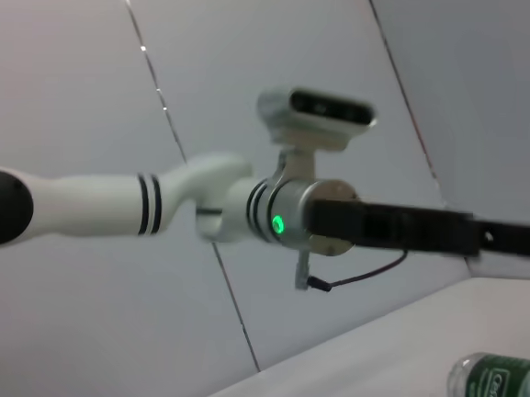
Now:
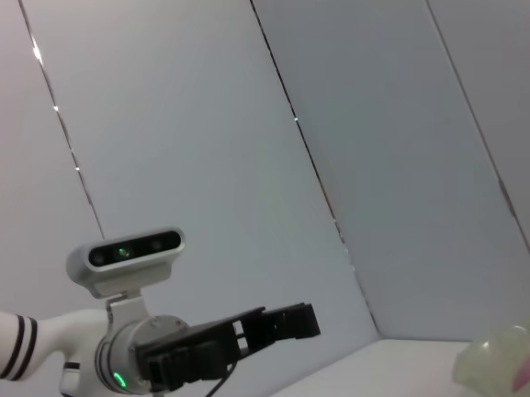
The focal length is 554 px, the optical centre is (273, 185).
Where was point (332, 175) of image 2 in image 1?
[424, 104]
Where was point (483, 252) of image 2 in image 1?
out of view
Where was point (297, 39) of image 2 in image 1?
out of view
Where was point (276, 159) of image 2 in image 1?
[363, 88]
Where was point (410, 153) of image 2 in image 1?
[517, 75]
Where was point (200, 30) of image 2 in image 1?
out of view
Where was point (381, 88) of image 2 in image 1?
[485, 1]
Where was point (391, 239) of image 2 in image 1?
[490, 172]
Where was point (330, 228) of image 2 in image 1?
[420, 161]
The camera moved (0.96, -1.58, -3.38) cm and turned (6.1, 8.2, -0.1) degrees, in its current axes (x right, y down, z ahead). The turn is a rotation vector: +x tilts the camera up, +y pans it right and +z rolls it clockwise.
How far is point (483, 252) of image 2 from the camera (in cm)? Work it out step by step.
In image 1: out of view, so can't triangulate
Depth by eye ≈ 73.7 cm
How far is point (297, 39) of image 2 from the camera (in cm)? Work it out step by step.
In image 1: out of view, so can't triangulate
Depth by eye ≈ 96.7 cm
